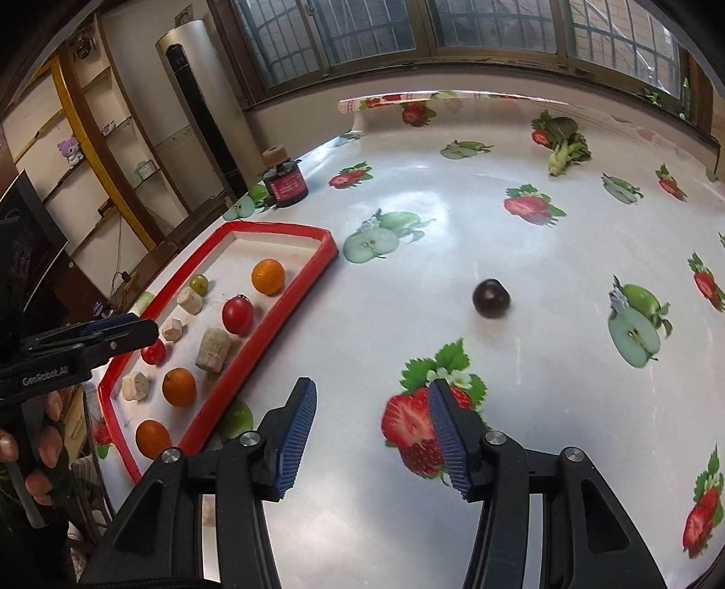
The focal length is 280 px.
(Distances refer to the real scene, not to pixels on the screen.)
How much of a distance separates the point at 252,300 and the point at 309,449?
0.546ft

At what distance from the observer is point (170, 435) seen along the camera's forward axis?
0.629ft

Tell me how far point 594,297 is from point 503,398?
4.96 inches

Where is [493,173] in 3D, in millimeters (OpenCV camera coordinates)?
(179, -171, 334)

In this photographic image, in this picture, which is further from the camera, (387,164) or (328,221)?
(387,164)

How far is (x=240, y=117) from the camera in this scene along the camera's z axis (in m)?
1.559

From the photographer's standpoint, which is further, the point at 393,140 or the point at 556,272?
the point at 393,140

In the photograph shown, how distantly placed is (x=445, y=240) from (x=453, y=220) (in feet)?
0.109

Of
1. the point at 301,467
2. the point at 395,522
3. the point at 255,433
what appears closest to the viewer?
the point at 255,433

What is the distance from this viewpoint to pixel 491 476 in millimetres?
60

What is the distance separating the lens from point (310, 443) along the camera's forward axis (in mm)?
169

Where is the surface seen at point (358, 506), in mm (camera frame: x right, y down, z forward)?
(-4, 127, 134)

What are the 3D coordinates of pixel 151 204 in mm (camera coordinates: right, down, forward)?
(-1546, -686, 1555)

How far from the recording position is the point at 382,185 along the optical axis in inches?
14.62

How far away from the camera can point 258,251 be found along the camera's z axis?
0.337m

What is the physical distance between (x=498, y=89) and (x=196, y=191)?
210.2 cm

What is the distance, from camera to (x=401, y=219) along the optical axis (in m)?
0.305

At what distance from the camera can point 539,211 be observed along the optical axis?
26.2 centimetres

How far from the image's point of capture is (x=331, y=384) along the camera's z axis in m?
0.196

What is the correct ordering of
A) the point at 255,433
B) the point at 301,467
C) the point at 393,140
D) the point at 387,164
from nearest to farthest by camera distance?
1. the point at 255,433
2. the point at 301,467
3. the point at 387,164
4. the point at 393,140

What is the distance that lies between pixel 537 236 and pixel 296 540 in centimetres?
32.6

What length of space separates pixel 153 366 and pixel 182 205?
1.953 metres
